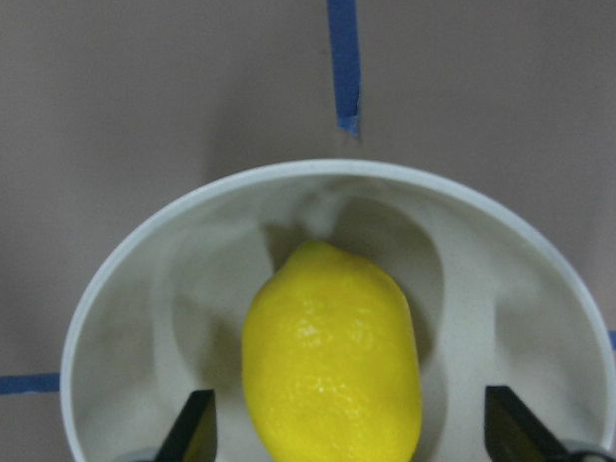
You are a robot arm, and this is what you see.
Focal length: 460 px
- Is the spot at (98,369) further back in the scene than the spot at (190,115)? Yes or no?
= No
- the depth at the spot at (375,54), in cm? Just the number.
= 16.4
- Which would the camera see as farther away: the spot at (353,448) or the spot at (615,270)?
= spot at (615,270)
- distance from the spot at (122,334) to the spot at (615,270), in cm? Just the number.
= 18.6
- What distance is there between the spot at (375,54) and the spot at (190,115), in cm? Just the number.
= 7.2
